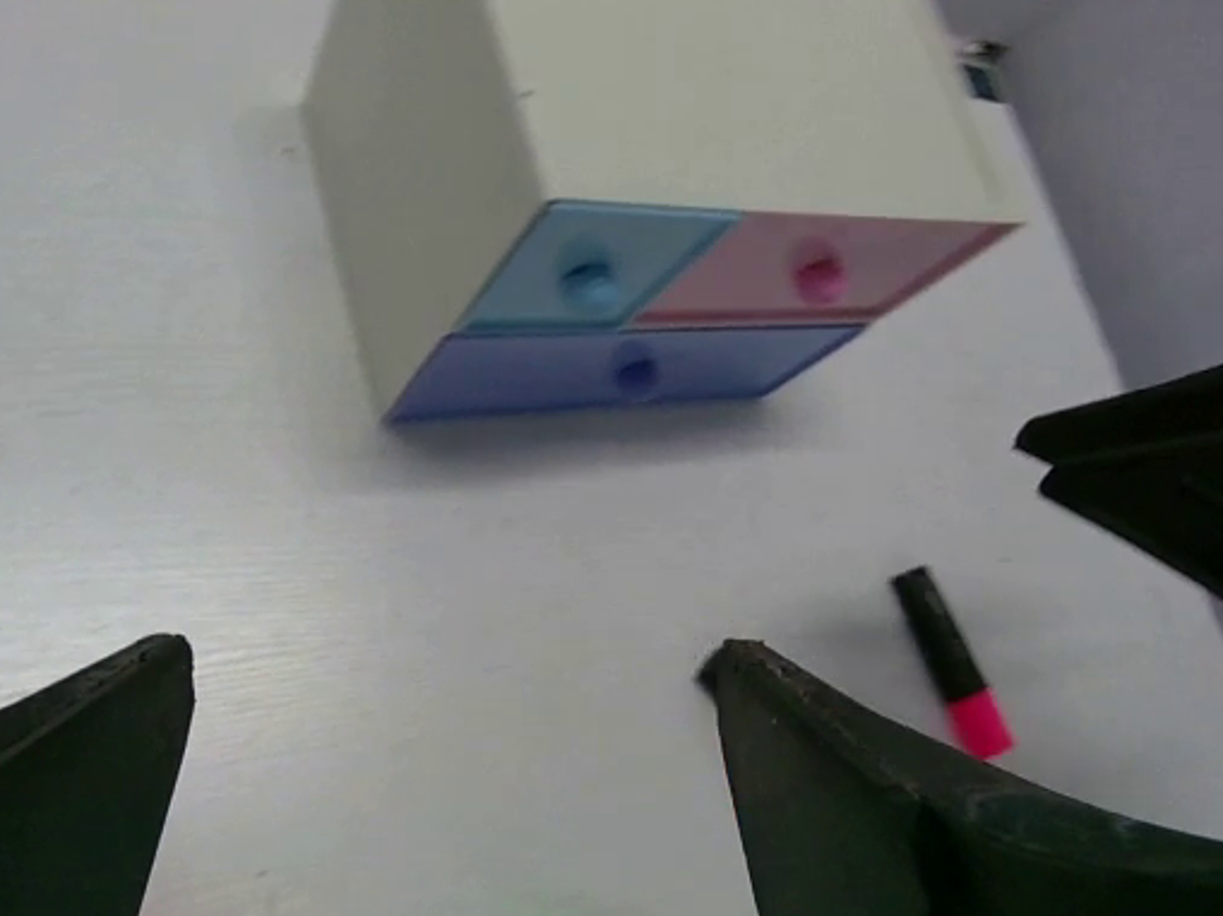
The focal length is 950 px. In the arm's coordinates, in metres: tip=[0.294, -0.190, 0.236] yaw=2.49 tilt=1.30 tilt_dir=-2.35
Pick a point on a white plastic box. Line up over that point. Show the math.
White plastic box: at (616, 183)
Where the gripper would land: (201, 811)
Offset right in the picture ~ 0.076 m
Offset up in the picture ~ 0.176 m
Picture right, in the arm's axes = (cos(yaw), sin(yaw)) = (cos(2.49), sin(2.49)) = (-0.795, 0.606)
Picture up, in the arm's axes = (-sin(yaw), cos(yaw)) = (-0.606, -0.795)
Move = offset right * picture right + offset up * picture up = 0.076 * (-0.795, 0.606) + 0.176 * (-0.606, -0.795) = (-0.167, -0.094) m
New position = tip + move = (0.294, -0.190) + (-0.167, -0.094) = (0.127, -0.284) m
Distance to move = sqrt((-0.167)**2 + (-0.094)**2) = 0.192 m
Lined up already (within 0.02 m)? 0.192 >= 0.02, so no
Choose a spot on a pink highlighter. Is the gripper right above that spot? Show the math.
Pink highlighter: at (986, 736)
Where the gripper would land: (201, 811)
Offset right in the picture ~ 0.390 m
Offset up in the picture ~ 0.057 m
Picture right, in the arm's axes = (cos(yaw), sin(yaw)) = (cos(2.49), sin(2.49)) = (-0.795, 0.606)
Picture up, in the arm's axes = (-sin(yaw), cos(yaw)) = (-0.606, -0.795)
Move = offset right * picture right + offset up * picture up = 0.390 * (-0.795, 0.606) + 0.057 * (-0.606, -0.795) = (-0.345, 0.191) m
New position = tip + move = (0.294, -0.190) + (-0.345, 0.191) = (-0.051, 0.001) m
Distance to move = sqrt((-0.345)**2 + 0.191**2) = 0.394 m
Lined up (within 0.02 m)? 0.394 >= 0.02, so no
